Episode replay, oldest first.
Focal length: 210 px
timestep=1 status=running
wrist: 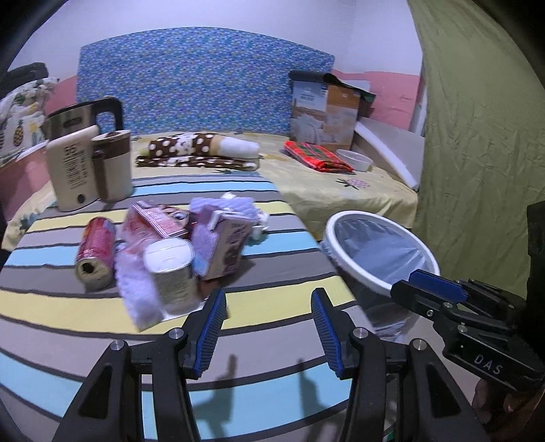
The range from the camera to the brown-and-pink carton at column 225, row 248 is twenty-one centimetres.
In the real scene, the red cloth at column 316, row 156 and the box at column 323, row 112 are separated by thirty-nine centimetres, point to point.
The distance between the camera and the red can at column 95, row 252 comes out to seventeen centimetres.
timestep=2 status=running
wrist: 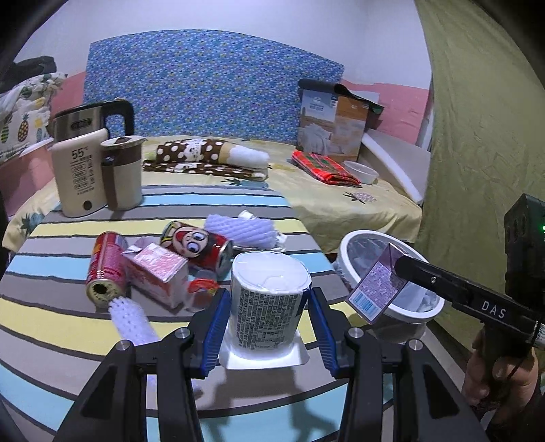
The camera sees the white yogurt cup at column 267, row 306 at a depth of ten centimetres.
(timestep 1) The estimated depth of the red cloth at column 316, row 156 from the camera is ninety-eight centimetres.
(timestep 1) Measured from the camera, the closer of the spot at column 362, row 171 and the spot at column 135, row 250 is the spot at column 135, row 250.
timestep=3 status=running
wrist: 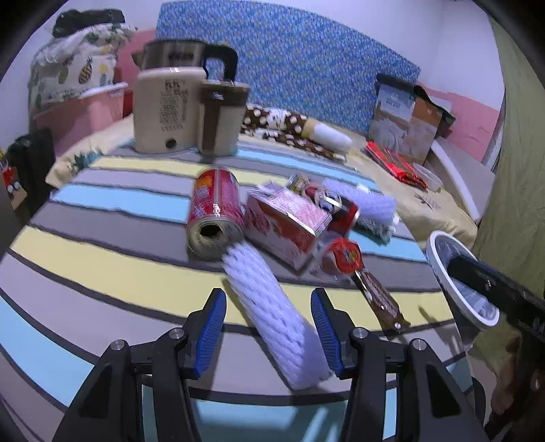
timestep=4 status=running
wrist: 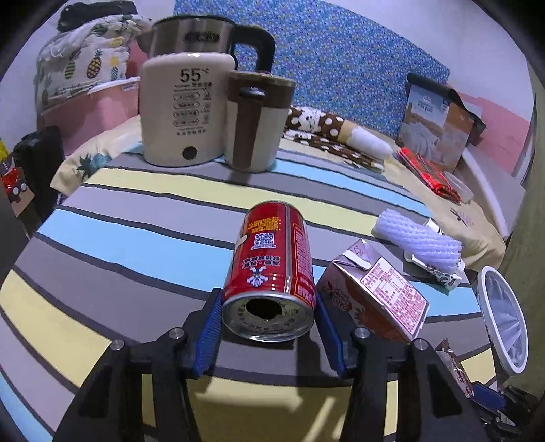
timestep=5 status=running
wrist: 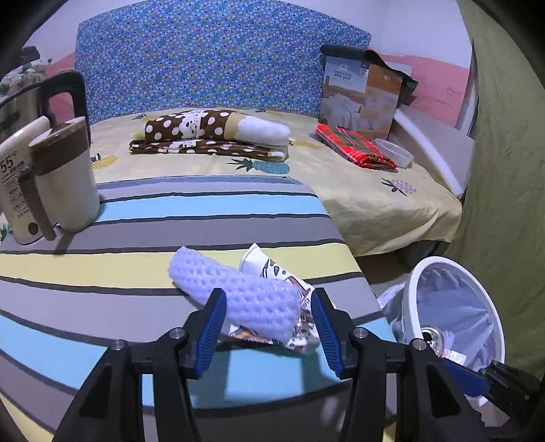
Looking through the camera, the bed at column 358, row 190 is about fifty-four centimetres away.
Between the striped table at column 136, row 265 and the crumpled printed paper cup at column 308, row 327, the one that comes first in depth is the crumpled printed paper cup.
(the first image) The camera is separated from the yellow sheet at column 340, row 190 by seventy-six centimetres.
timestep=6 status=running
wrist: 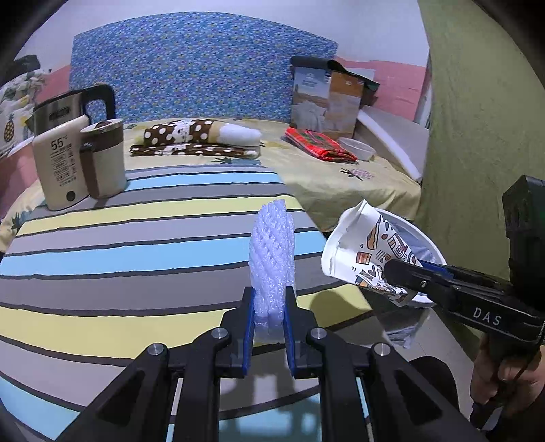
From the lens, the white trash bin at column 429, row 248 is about thirty-five centimetres away.
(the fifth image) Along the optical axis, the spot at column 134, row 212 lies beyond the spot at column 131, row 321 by ten centimetres.
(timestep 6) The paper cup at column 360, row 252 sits sixteen centimetres from the camera.
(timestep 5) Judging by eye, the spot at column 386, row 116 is ninety-three centimetres from the camera.
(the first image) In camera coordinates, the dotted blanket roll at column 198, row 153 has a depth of seventy-four centimetres.
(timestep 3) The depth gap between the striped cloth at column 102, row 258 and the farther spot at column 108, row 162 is twelve centimetres.
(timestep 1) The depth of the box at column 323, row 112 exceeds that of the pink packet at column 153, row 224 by eighty-nine centimetres.
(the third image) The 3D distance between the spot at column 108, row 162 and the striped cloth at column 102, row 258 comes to twenty-four centimetres.
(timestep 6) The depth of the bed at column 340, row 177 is seventy-four centimetres.
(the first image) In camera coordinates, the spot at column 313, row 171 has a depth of ninety centimetres.
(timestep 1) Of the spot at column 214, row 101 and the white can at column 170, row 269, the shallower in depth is the white can at column 170, row 269.
